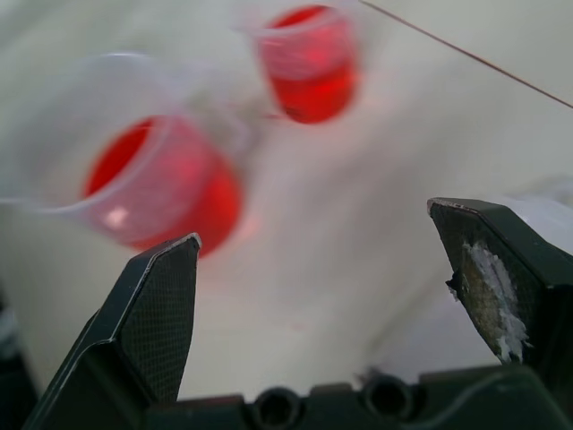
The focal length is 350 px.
Determine whether the spot at pixel (x=294, y=23) is positioned at a distance of less than 20 inches from the camera. Return a boolean.
Answer:
true
Would the spot at pixel (x=386, y=363) be more than 3.4 inches from the camera in this shot? Return a boolean.
Answer:
true
please estimate depth for the spot at pixel (x=305, y=181)
Measure in inches. Tell me briefly.
Answer:
Somewhere near 9.2 inches.
